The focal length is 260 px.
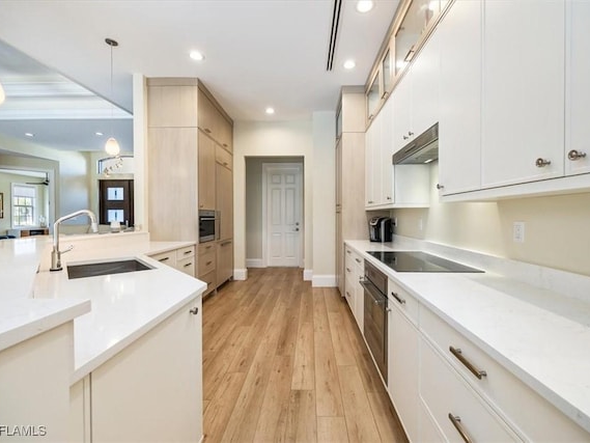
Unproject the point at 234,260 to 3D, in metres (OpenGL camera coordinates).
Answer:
(-1.12, -0.75, -5.01)

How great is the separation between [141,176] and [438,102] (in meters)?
3.41

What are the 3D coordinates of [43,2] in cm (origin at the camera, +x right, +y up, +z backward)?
(-208, 182, -227)

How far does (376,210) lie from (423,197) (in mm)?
1039

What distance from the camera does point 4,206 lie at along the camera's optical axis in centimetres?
598

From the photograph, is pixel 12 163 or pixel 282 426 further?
pixel 12 163

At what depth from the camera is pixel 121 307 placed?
3.26 ft

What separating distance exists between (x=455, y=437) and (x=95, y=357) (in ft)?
3.71

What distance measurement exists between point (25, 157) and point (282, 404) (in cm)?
679

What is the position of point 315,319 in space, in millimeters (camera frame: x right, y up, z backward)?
(256, -1150, -3069)

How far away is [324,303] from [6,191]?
7.24 m

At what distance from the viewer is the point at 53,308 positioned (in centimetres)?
50

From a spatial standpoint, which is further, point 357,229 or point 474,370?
point 357,229

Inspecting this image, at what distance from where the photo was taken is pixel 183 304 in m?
1.10

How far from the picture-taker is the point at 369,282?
2074 millimetres

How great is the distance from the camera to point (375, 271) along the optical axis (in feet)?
6.22

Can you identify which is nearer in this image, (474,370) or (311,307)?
(474,370)

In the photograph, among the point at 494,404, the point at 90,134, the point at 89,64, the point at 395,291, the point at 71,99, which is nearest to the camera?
the point at 494,404

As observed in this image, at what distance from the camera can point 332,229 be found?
14.2 ft

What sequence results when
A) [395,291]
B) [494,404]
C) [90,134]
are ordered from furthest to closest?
[90,134] → [395,291] → [494,404]

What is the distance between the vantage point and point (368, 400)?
66.7 inches

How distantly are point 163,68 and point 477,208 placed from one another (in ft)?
12.0

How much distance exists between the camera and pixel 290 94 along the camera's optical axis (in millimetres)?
3870
